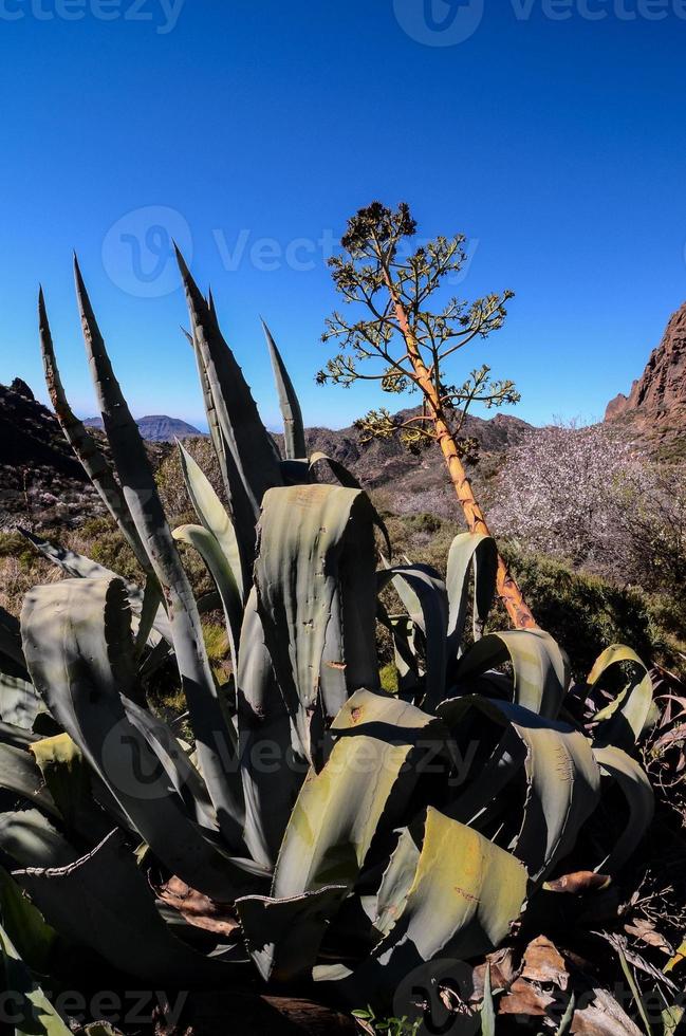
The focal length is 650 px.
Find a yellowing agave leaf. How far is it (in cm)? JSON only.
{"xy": [318, 597], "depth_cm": 119.5}
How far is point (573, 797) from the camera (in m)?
1.19
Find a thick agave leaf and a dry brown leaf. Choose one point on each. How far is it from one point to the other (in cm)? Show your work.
Thick agave leaf: at (171, 580), depth ≈ 140.8 cm
Dry brown leaf: at (199, 908), depth ≈ 138.4 cm
Difference in the image plane ≈ 69.7 cm
Depth difference = 140.8 - 138.4 = 2.4 cm
Distance = sqrt(difference in the image plane^2 + depth difference^2) = sqrt(69.7^2 + 2.4^2) = 69.7 cm
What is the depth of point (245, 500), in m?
1.40
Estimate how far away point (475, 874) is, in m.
1.06
